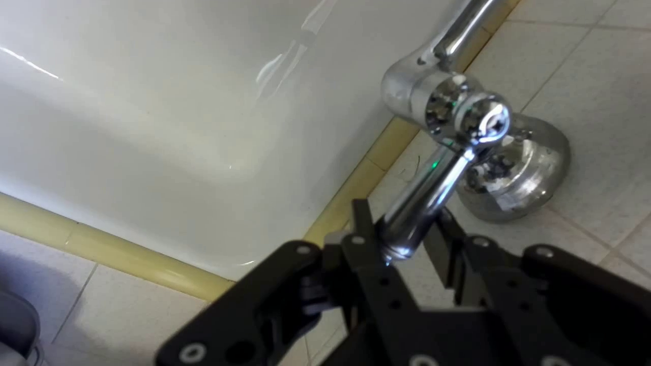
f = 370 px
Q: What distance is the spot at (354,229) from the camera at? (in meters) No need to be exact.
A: 0.14 meters
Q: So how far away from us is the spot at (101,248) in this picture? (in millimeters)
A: 344 millimeters
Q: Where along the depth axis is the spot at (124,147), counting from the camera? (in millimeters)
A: 440 millimeters
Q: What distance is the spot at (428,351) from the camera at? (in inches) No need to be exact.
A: 3 inches
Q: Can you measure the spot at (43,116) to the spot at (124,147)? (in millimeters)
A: 81 millimeters
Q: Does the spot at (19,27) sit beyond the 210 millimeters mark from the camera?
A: yep
